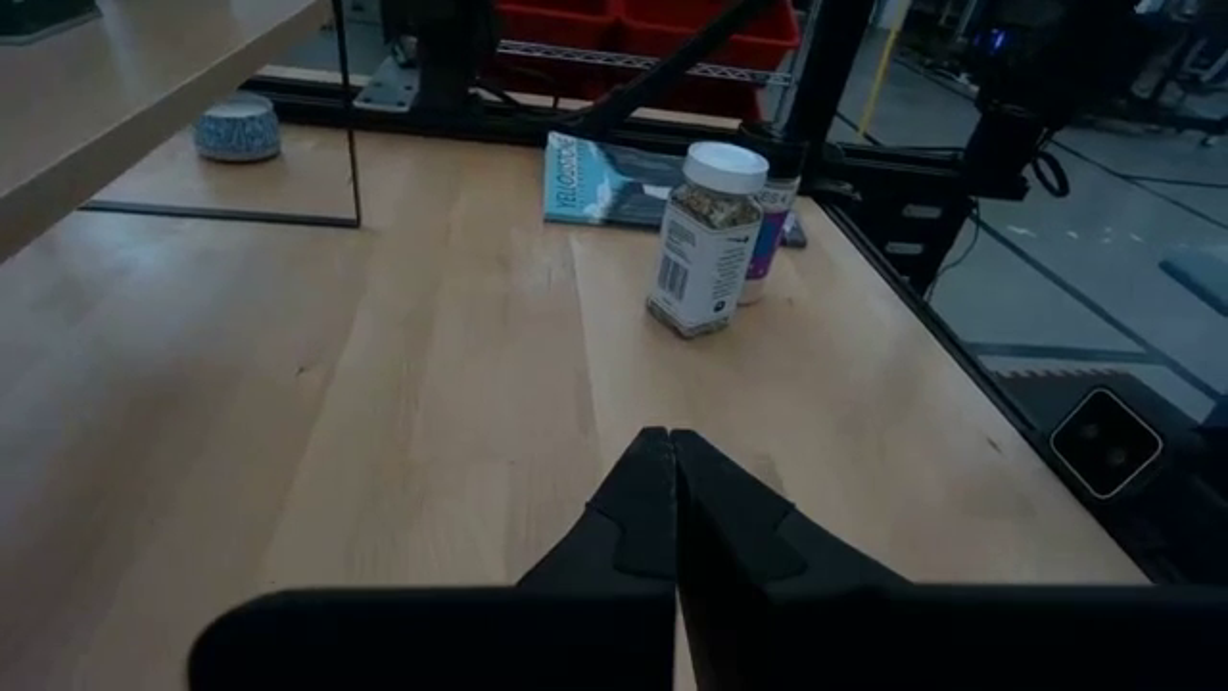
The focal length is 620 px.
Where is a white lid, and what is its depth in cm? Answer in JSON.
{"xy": [722, 166], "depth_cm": 32.8}
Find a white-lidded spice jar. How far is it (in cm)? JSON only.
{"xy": [714, 214], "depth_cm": 33.6}
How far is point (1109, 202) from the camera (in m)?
3.651
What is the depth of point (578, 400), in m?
0.322
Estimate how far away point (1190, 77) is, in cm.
434.0
